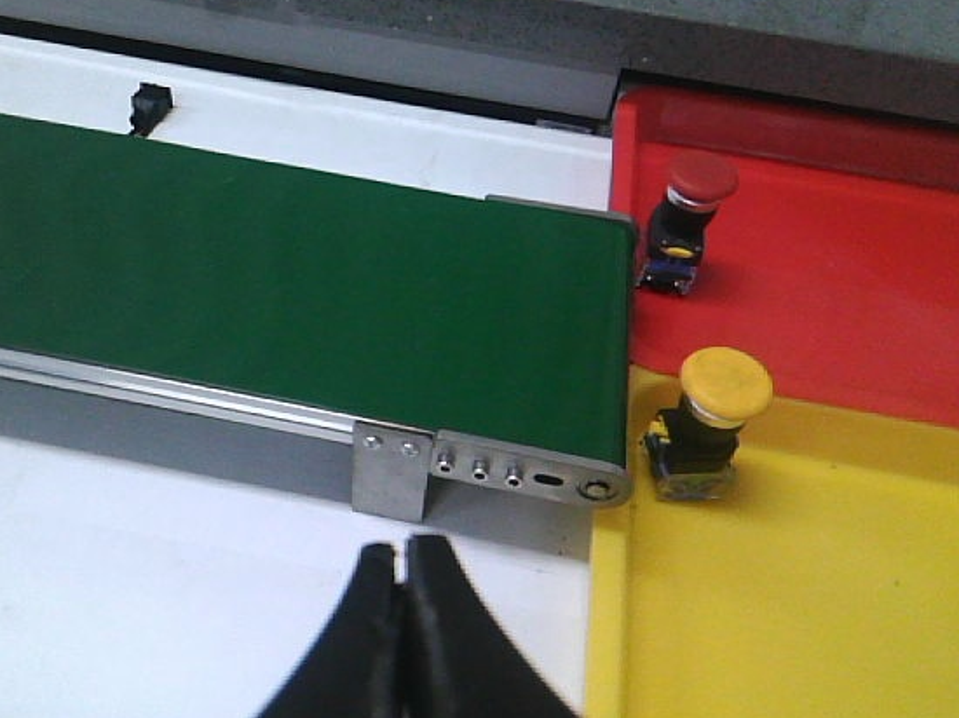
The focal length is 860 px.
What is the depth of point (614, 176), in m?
0.518
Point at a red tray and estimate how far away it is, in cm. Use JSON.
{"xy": [832, 262], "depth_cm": 52.2}
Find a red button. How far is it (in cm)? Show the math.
Pixel: (701, 175)
Opposite edges: (670, 176), (736, 176)
Size in pixels = 736 - 670 = 66 px
Real size ~ 3.4 cm
Depth = focal length * real size / size in pixels = 860 * 3.4 / 66 = 44.3 cm
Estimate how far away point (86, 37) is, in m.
0.633
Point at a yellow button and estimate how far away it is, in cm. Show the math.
Pixel: (727, 387)
Opposite edges: (708, 349), (746, 419)
Size in pixels = sqrt((746 - 708)**2 + (419 - 349)**2) = 80 px
Real size ~ 3.5 cm
Depth = focal length * real size / size in pixels = 860 * 3.5 / 80 = 37.6 cm
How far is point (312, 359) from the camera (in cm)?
36.7
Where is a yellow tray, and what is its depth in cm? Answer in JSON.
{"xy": [775, 643], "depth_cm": 36.7}
